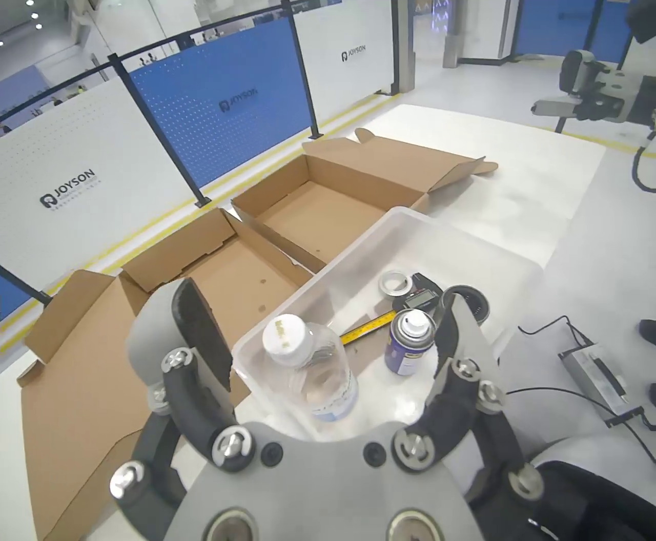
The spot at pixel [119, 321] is 5 cm above the tabletop.
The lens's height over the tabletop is 32 cm.
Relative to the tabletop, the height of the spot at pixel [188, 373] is 25 cm.
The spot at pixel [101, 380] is 4 cm above the tabletop.
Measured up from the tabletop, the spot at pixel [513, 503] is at 24 cm.
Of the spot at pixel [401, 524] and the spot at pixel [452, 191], the spot at pixel [452, 191] is lower.
